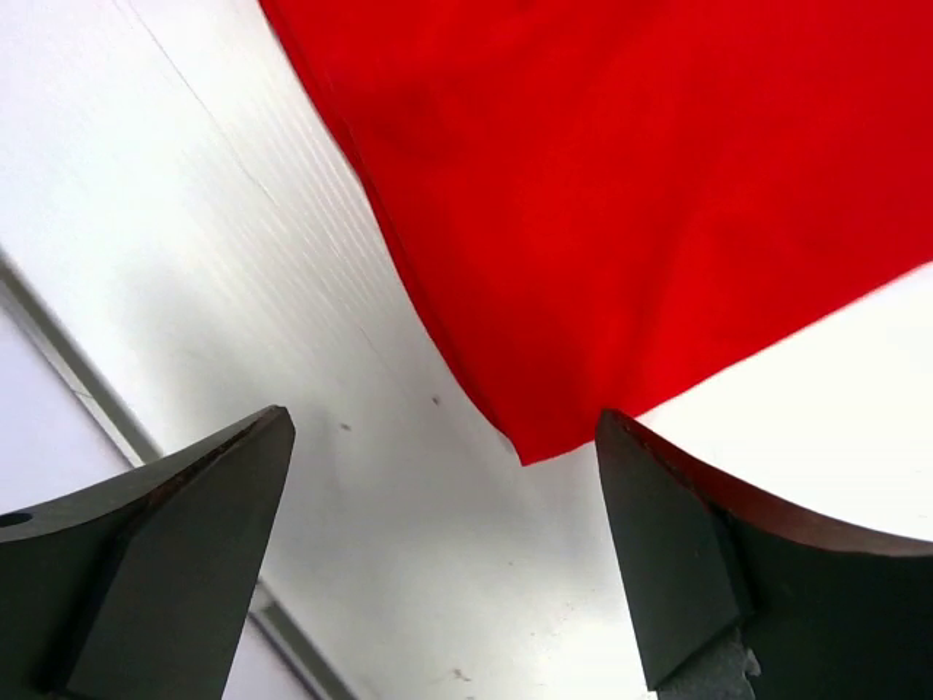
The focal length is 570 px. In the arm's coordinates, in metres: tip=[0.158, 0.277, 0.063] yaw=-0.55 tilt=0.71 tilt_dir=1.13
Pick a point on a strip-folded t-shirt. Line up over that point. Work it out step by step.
Strip-folded t-shirt: pixel (613, 191)
Going straight down, the gripper lands at: (462, 382)
Gap right in the picture ≈ 0.046 m
Gap up in the picture ≈ 0.062 m
Picture right, in the arm's axes = (cos(yaw), sin(yaw)) = (cos(-0.55), sin(-0.55)) = (0.853, -0.523)
Picture up, in the arm's axes = (-sin(yaw), cos(yaw)) = (0.523, 0.853)
Move = gap right × picture right + gap up × picture up = 0.046 × (0.853, -0.523) + 0.062 × (0.523, 0.853) = (0.072, 0.029) m
Goal = tip + move = (0.158, 0.277) + (0.072, 0.029) = (0.230, 0.306) m
Distance to move = √(0.072² + 0.029²) = 0.078 m
Lined up already (within 0.02 m)? 0.078 ≥ 0.02, so no
